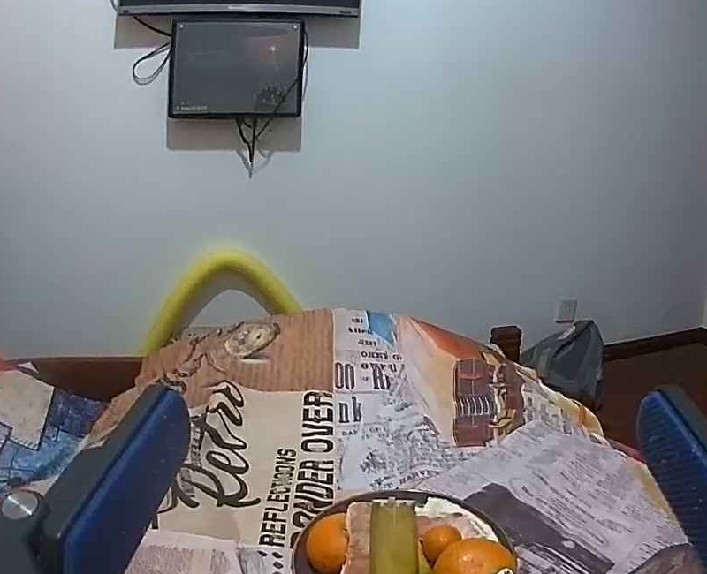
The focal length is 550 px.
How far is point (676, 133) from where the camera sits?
6.240ft

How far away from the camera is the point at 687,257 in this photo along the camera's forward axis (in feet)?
6.932

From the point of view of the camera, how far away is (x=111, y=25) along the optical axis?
1391mm

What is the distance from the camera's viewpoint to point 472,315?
1.936m

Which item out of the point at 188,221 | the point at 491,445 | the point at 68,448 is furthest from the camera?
the point at 188,221

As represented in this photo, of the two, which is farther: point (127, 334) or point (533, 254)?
point (533, 254)

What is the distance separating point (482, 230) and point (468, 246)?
77mm

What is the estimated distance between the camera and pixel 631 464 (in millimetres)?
587

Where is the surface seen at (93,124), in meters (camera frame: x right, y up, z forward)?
(-0.805, 0.469, 1.471)

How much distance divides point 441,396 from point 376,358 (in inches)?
5.57

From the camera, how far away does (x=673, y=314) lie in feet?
7.211

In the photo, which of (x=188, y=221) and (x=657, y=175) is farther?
(x=657, y=175)

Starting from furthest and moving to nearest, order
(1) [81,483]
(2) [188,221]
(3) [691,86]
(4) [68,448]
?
1. (3) [691,86]
2. (2) [188,221]
3. (4) [68,448]
4. (1) [81,483]

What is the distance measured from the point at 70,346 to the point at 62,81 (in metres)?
0.844

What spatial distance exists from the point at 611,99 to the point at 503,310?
0.909m

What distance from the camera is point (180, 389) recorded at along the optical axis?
32.37 inches

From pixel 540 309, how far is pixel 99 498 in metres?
2.060

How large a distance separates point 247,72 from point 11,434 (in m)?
1.123

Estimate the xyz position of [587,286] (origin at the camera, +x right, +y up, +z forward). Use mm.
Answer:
(922, -9, 2021)

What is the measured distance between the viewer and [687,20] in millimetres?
1758

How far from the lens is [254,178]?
1627 millimetres

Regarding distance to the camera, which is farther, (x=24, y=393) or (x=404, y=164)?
(x=404, y=164)

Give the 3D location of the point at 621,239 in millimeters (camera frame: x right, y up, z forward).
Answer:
(1073, 177, 1993)
